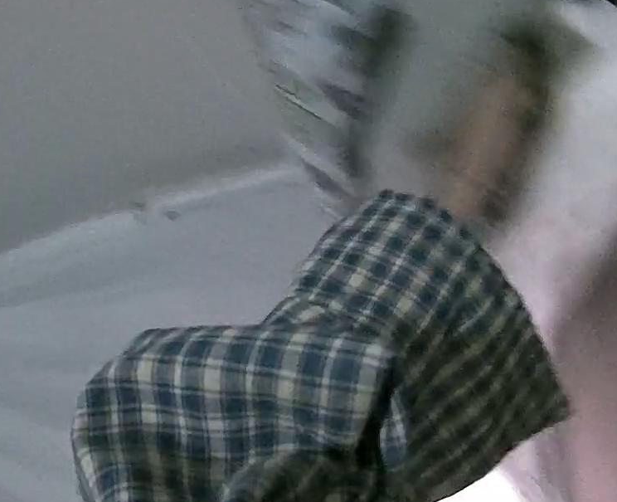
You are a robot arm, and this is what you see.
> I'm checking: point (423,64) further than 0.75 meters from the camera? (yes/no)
No
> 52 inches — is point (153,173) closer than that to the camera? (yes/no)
Yes
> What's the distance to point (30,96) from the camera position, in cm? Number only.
62.7
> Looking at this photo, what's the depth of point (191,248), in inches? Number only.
33.0
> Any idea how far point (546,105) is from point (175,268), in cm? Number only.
58.6
